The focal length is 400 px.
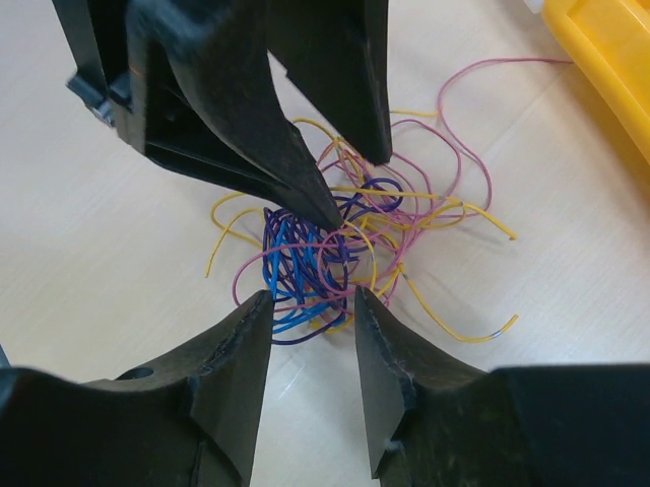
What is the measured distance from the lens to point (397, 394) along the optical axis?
62mm

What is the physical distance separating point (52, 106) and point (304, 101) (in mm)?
223

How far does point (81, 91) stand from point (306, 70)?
7.8 centimetres

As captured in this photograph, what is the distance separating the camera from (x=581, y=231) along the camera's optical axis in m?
0.19

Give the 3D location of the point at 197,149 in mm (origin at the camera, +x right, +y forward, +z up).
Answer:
(-42, 128, 31)

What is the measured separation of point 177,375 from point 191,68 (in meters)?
0.05

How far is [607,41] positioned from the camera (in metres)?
0.17

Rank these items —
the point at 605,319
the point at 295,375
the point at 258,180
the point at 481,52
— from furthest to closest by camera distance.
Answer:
the point at 481,52
the point at 295,375
the point at 605,319
the point at 258,180

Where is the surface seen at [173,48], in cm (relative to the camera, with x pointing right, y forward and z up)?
(-2.4, 6.1, 3.1)

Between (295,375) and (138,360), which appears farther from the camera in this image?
(138,360)

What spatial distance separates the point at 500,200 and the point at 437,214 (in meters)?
0.03

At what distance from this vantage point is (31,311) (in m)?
0.27

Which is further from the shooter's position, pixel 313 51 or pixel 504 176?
pixel 504 176

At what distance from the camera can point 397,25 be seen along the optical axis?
25.4cm

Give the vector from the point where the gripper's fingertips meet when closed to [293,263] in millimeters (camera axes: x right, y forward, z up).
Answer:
(-12, 54, 11)

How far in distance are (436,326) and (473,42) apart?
16.9 cm

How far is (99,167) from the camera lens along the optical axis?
0.29 metres

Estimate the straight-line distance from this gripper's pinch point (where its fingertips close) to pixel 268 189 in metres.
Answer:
0.04

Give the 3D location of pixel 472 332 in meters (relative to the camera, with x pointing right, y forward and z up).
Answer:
(0.069, 0.191, -0.041)

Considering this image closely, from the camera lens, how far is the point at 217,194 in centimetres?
25.4

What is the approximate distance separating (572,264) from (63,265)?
30.9cm

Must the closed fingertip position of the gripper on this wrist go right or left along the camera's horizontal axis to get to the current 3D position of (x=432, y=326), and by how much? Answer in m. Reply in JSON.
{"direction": "right", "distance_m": 0.057}

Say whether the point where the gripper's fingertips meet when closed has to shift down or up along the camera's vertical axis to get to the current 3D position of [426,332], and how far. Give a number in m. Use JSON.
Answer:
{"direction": "down", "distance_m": 0.023}

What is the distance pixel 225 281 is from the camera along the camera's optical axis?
235mm

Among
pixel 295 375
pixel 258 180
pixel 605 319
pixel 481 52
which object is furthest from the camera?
pixel 481 52

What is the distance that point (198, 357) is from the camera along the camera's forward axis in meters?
0.09

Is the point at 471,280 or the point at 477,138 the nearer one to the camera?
the point at 471,280
